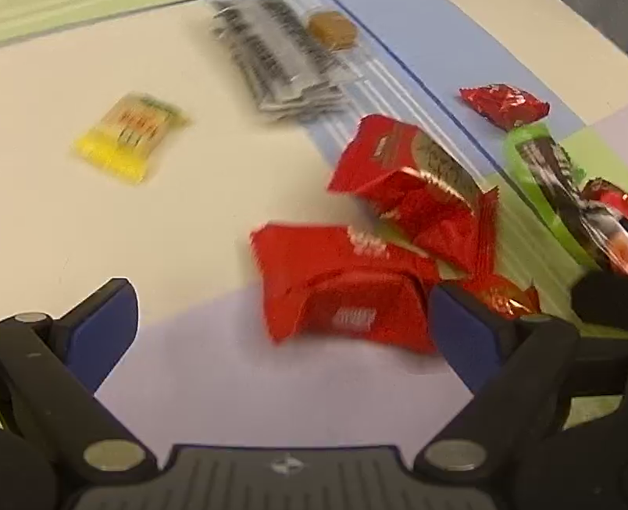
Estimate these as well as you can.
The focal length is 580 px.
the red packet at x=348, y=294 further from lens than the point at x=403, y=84 no
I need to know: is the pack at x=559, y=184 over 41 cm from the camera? no
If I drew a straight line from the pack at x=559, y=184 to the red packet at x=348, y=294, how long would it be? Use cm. The distance is about 8.1 cm.
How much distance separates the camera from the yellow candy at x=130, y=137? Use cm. Somewhere near 21.7 cm.
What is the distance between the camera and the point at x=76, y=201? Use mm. Looks like 206 mm.
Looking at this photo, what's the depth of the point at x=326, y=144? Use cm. About 24.6 cm from the camera.
